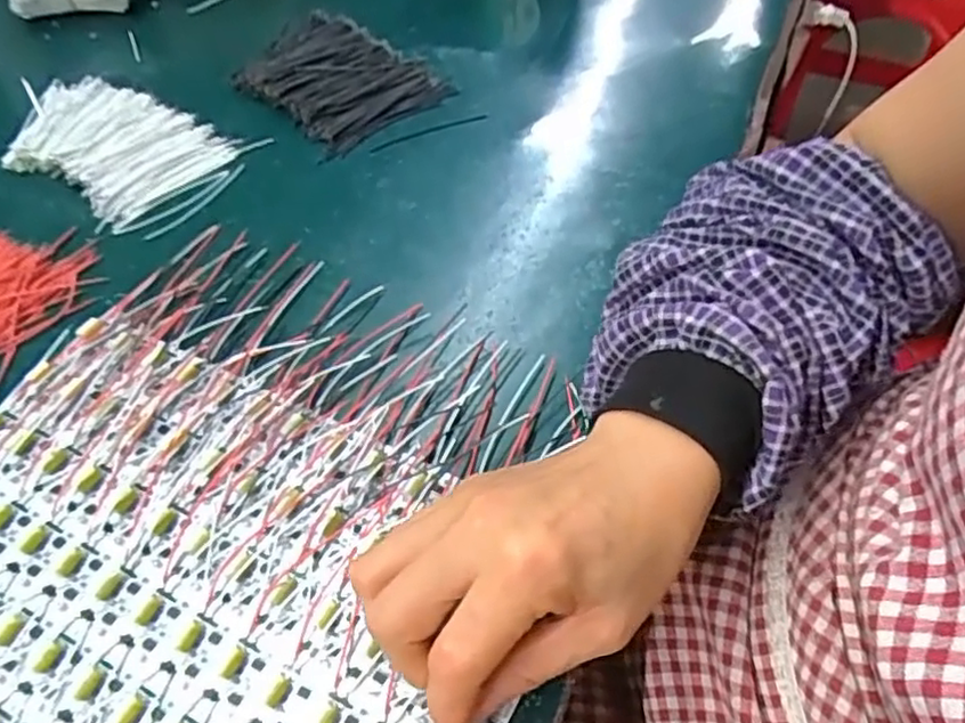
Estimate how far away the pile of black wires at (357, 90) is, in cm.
50.4
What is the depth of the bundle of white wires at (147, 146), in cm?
48.6
